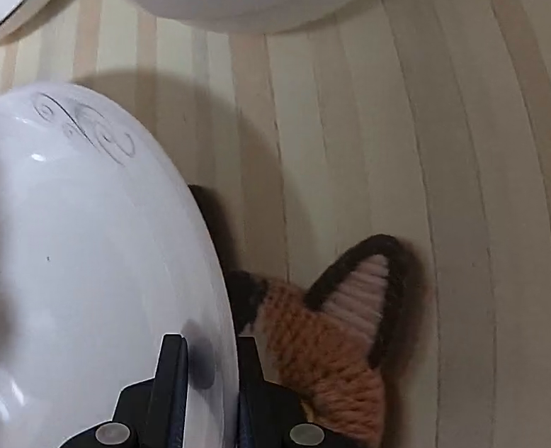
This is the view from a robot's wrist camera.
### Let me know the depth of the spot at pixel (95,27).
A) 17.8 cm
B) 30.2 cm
A

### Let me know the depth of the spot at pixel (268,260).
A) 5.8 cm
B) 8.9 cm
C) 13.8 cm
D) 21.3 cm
C

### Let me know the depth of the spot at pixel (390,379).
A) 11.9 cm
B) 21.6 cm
A

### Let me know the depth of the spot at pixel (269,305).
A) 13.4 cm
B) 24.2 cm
A

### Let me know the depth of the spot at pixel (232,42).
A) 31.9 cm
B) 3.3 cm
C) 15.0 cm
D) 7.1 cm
C

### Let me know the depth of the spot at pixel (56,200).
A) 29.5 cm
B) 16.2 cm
B

